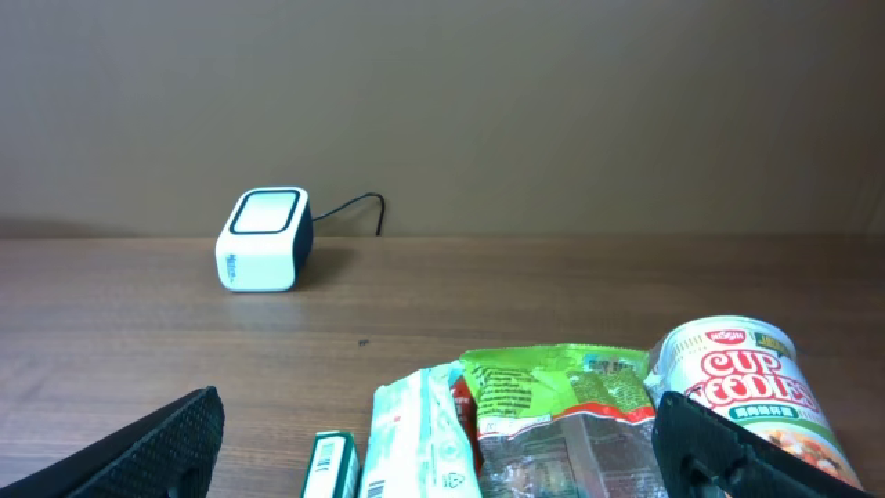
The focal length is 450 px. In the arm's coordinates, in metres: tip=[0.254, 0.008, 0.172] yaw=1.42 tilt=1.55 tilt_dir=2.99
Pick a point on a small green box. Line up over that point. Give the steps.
Small green box: at (333, 468)
Going straight down, the gripper lands: below the picture
Error right in the picture: about -0.065 m
Error up in the picture: about 0.105 m
Picture right, in the arm's axes = (cos(yaw), sin(yaw)) = (cos(1.42), sin(1.42)) = (0.150, 0.989)
Picture up, in the arm's axes = (-sin(yaw), cos(yaw)) = (-0.989, 0.150)
Move = error right * picture right + error up * picture up = -0.065 * (0.150, 0.989) + 0.105 * (-0.989, 0.150) = (-0.114, -0.049) m
Goal = tip + move = (0.254, 0.008) + (-0.114, -0.049) = (0.140, -0.041) m
Length of the move = sqrt((-0.114)^2 + (-0.049)^2) = 0.124 m
Lined up before the move (within 0.02 m)? 0.124 >= 0.02, so no
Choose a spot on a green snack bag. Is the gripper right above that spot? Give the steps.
Green snack bag: at (563, 403)
Going straight down, the gripper lands: below the picture
Error right in the picture: about 0.076 m
Error up in the picture: about 0.150 m
Picture right, in the arm's axes = (cos(yaw), sin(yaw)) = (cos(1.42), sin(1.42)) = (0.150, 0.989)
Picture up, in the arm's axes = (-sin(yaw), cos(yaw)) = (-0.989, 0.150)
Move = error right * picture right + error up * picture up = 0.076 * (0.150, 0.989) + 0.150 * (-0.989, 0.150) = (-0.137, 0.098) m
Goal = tip + move = (0.254, 0.008) + (-0.137, 0.098) = (0.117, 0.106) m
Length of the move = sqrt((-0.137)^2 + 0.098^2) = 0.168 m
Lined up (within 0.02 m)? 0.168 >= 0.02, so no
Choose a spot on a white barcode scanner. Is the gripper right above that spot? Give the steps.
White barcode scanner: at (266, 240)
Going straight down, the gripper lands: below the picture
Error right in the picture: about -0.196 m
Error up in the picture: about 0.377 m
Picture right, in the arm's axes = (cos(yaw), sin(yaw)) = (cos(1.42), sin(1.42)) = (0.150, 0.989)
Picture up, in the arm's axes = (-sin(yaw), cos(yaw)) = (-0.989, 0.150)
Move = error right * picture right + error up * picture up = -0.196 * (0.150, 0.989) + 0.377 * (-0.989, 0.150) = (-0.402, -0.137) m
Goal = tip + move = (0.254, 0.008) + (-0.402, -0.137) = (-0.148, -0.129) m
Length of the move = sqrt((-0.402)^2 + (-0.137)^2) = 0.425 m
Lined up (within 0.02 m)? 0.425 >= 0.02, so no
